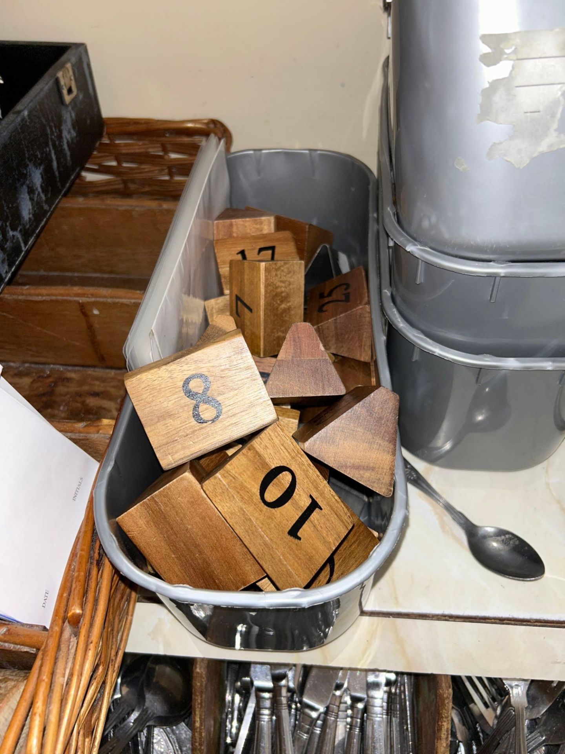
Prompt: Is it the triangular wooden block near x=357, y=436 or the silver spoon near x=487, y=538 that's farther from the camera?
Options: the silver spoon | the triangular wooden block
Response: the silver spoon

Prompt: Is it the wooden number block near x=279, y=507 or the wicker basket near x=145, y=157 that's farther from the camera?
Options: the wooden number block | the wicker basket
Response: the wicker basket

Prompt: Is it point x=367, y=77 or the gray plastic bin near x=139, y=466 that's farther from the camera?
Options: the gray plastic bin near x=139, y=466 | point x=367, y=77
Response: point x=367, y=77

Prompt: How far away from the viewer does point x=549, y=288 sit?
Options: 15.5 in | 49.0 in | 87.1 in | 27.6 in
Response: 15.5 in

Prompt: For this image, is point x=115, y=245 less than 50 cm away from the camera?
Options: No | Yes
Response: No

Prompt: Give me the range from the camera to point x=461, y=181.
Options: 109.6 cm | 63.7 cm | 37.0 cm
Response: 37.0 cm

